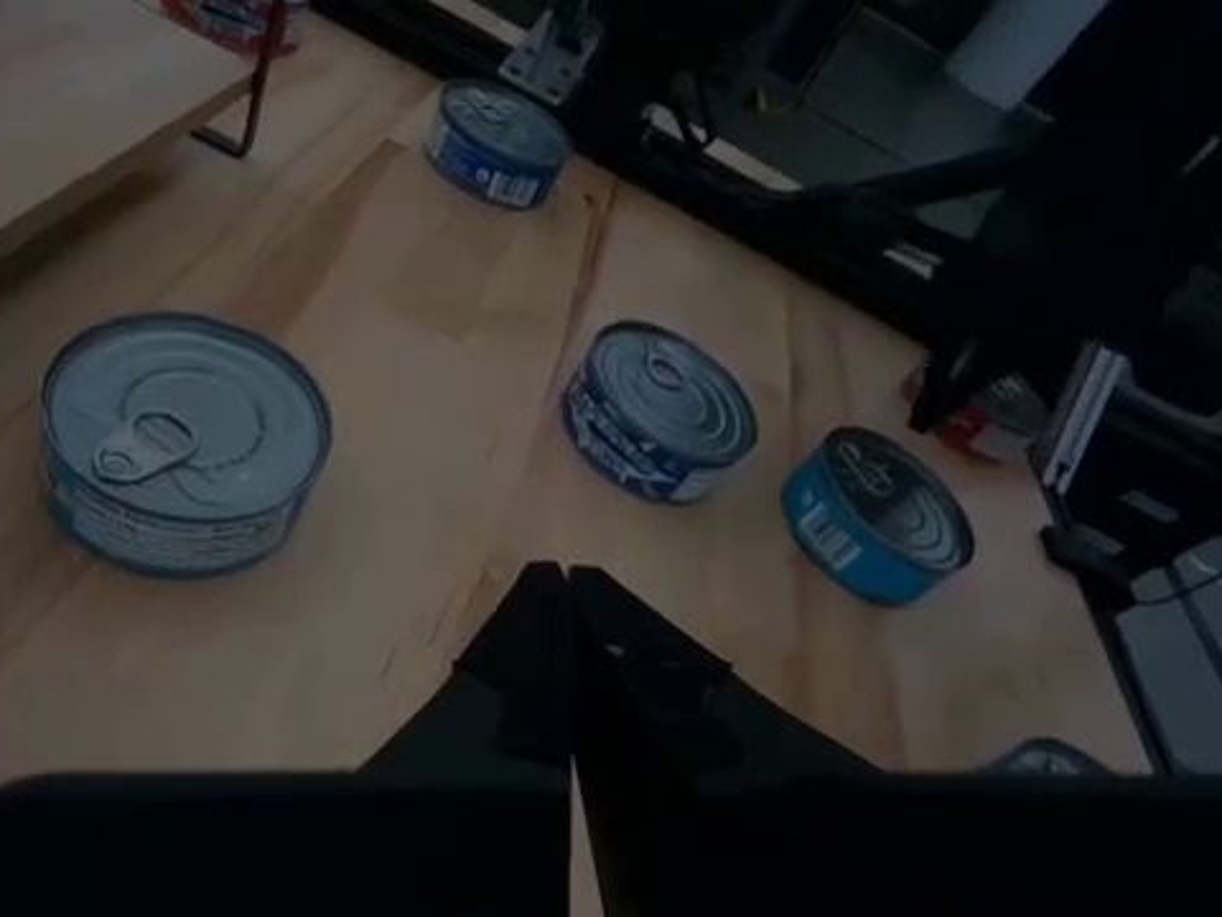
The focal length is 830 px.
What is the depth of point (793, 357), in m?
0.512
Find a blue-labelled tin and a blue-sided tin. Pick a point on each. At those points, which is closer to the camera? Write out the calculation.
Blue-labelled tin: pixel (658, 411), depth ~ 35.7 cm
Blue-sided tin: pixel (187, 421), depth ~ 25.2 cm
Depths: 25.2 < 35.7
Closer: blue-sided tin
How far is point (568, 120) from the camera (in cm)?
57.3
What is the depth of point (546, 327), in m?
0.421
